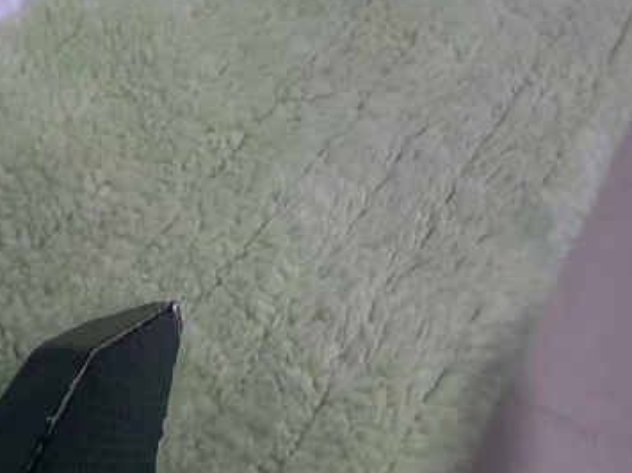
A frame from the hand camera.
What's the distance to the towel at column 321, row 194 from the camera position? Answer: Maybe 12.0 centimeters.
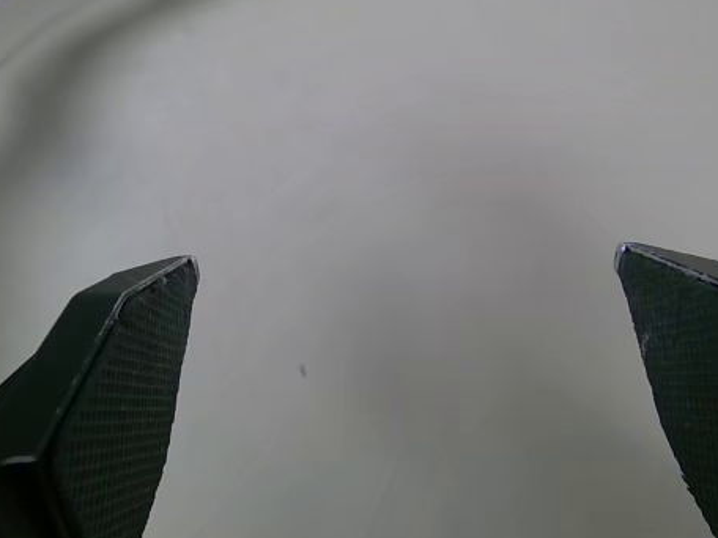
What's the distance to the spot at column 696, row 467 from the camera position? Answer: Maybe 8.1 centimeters.
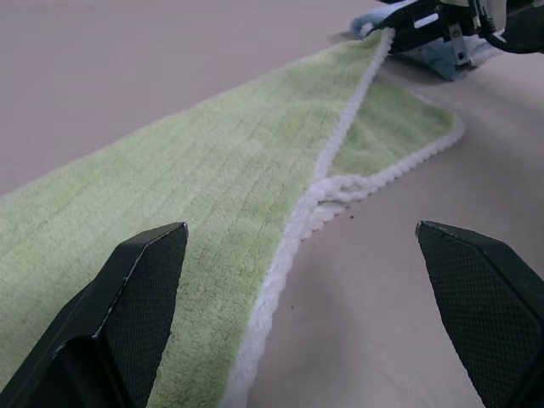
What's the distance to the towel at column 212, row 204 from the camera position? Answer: Maybe 16.6 centimeters.
